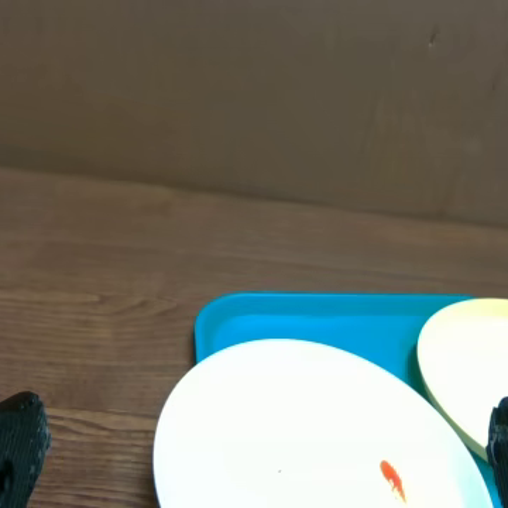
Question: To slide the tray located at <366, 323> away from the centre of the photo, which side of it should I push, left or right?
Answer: left

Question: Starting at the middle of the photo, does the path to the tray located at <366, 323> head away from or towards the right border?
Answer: towards

